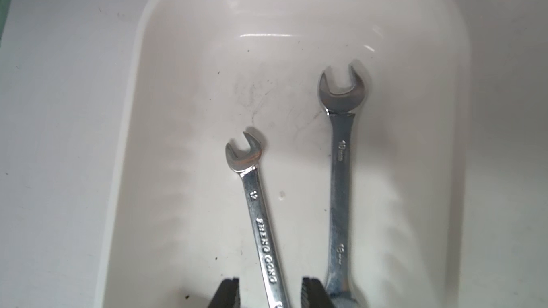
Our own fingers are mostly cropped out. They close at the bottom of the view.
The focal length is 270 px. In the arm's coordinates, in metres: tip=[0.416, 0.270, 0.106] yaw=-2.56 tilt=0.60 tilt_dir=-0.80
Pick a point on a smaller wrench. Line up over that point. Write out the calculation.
Smaller wrench: at (261, 233)
Going straight down, the gripper lands at: (284, 235)
Gap right in the picture: about -0.016 m
Gap up in the picture: about 0.002 m
Picture right, in the arm's axes = (cos(yaw), sin(yaw)) = (cos(-2.56), sin(-2.56)) = (-0.836, -0.549)
Picture up, in the arm's axes = (-sin(yaw), cos(yaw)) = (0.549, -0.836)
Move = gap right * picture right + gap up * picture up = -0.016 * (-0.836, -0.549) + 0.002 * (0.549, -0.836) = (0.014, 0.007) m
Target = tip + move = (0.416, 0.270) + (0.014, 0.007) = (0.430, 0.277) m
Distance to move = sqrt(0.014^2 + 0.007^2) = 0.016 m
Lined up to begin with (within 0.02 m)? 0.016 < 0.02, so yes
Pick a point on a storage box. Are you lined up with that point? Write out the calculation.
Storage box: at (256, 66)
Going straight down, the gripper lands at: (284, 235)
Gap right in the picture: about -0.019 m
Gap up in the picture: about 0.111 m
Picture right, in the arm's axes = (cos(yaw), sin(yaw)) = (cos(-2.56), sin(-2.56)) = (-0.836, -0.549)
Picture up, in the arm's axes = (-sin(yaw), cos(yaw)) = (0.549, -0.836)
Move = gap right * picture right + gap up * picture up = -0.019 * (-0.836, -0.549) + 0.111 * (0.549, -0.836) = (0.077, -0.082) m
Target = tip + move = (0.416, 0.270) + (0.077, -0.082) = (0.493, 0.188) m
Distance to move = sqrt(0.077^2 + (-0.082)^2) = 0.112 m
Lined up (within 0.02 m)? 0.112 >= 0.02, so no
